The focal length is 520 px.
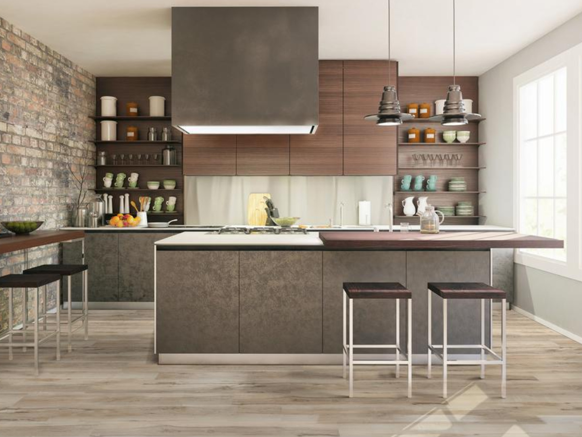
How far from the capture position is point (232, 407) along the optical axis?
123 inches

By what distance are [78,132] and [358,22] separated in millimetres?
3597

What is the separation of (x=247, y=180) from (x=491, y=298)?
161 inches

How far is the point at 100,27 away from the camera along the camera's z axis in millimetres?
5062

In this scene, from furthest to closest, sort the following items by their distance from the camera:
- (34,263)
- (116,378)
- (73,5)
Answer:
(34,263)
(73,5)
(116,378)

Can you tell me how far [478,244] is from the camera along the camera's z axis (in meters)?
3.52

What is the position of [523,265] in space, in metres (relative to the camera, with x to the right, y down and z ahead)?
(2.55, 0.52, 5.76)

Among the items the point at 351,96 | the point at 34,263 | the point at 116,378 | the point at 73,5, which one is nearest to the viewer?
the point at 116,378

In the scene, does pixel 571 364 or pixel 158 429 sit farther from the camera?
pixel 571 364

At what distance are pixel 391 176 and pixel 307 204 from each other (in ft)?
3.75

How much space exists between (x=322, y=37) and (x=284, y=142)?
1493mm

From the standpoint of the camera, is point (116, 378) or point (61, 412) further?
point (116, 378)

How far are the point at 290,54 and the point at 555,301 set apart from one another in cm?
344

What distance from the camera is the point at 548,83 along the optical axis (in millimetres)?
5250

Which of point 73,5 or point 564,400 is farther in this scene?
point 73,5

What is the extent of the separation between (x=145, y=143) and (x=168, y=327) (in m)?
3.61

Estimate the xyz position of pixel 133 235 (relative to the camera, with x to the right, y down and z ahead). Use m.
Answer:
(-1.80, 0.19, 5.98)

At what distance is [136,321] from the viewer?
543 cm

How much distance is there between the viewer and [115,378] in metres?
3.62

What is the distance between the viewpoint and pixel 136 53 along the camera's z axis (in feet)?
19.3

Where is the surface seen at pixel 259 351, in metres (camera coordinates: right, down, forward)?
(-0.24, 1.00, 3.94)

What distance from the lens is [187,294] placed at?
3.94m

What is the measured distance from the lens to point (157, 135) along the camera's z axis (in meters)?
6.96
